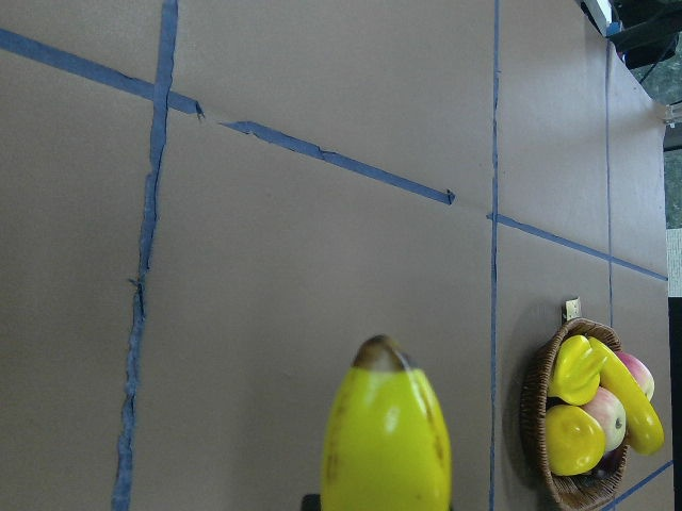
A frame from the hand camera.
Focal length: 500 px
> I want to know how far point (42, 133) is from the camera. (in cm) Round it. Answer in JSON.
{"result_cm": 24}
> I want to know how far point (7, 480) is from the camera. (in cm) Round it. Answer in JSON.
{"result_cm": 23}
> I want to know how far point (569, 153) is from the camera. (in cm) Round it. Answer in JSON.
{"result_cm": 74}
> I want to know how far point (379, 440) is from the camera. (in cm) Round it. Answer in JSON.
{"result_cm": 16}
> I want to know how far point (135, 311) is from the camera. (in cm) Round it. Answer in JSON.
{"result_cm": 27}
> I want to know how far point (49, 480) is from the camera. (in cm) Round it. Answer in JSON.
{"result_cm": 24}
